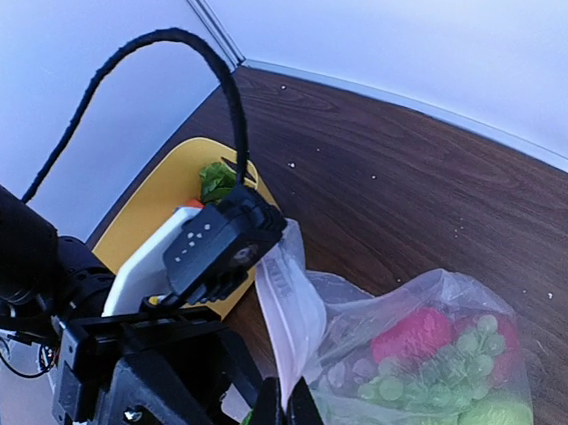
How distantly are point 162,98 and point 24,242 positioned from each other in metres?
0.70

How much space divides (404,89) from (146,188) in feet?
1.45

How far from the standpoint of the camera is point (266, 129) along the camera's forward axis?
2.003 ft

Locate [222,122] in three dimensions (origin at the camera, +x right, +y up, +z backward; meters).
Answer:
(-0.128, 0.188, -0.688)

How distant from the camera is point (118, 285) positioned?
141 mm

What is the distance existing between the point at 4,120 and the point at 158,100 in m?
0.37

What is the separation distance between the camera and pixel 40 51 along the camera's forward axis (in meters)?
0.52

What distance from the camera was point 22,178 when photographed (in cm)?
59.8

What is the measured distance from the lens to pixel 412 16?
0.37 metres

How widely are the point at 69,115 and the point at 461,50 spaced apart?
2.440 ft

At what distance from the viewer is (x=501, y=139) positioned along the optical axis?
40.5 cm

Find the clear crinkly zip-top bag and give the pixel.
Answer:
(438, 296)

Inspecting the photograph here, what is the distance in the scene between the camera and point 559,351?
254 mm

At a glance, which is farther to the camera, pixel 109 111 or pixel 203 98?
pixel 203 98

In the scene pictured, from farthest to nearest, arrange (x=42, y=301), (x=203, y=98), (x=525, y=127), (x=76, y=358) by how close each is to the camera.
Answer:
(x=203, y=98) > (x=525, y=127) > (x=42, y=301) > (x=76, y=358)

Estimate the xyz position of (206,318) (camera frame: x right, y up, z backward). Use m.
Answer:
(-0.046, -0.064, -0.195)

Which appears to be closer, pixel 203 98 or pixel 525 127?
pixel 525 127

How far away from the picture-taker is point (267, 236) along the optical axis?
0.14 m
